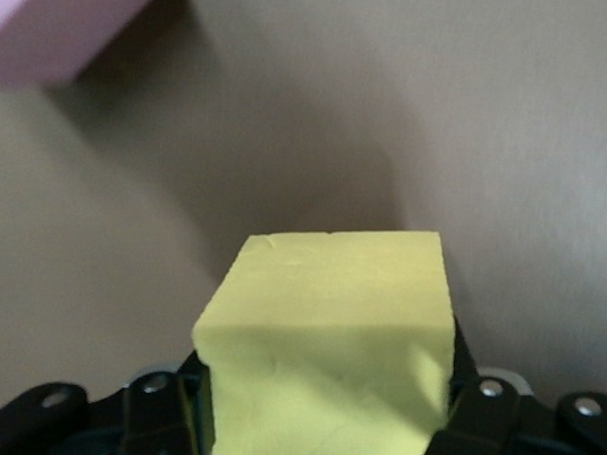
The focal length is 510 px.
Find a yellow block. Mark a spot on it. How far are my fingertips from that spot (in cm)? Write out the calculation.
Where the fingertips would meet: at (339, 354), depth: about 16.4 cm
Yellow block: at (324, 332), depth: about 11.8 cm
Ahead = object depth - fingertip depth = 11.8 - 16.4 = -4.6 cm
Right of the fingertips: about -0.1 cm
Down from the fingertips: about -2.2 cm
Straight-line distance = sqrt(ahead^2 + right^2 + down^2) = sqrt((-4.6)^2 + (-0.1)^2 + (-2.2)^2) = 5.1 cm
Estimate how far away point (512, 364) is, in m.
0.214
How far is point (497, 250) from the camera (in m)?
0.202
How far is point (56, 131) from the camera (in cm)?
20.3
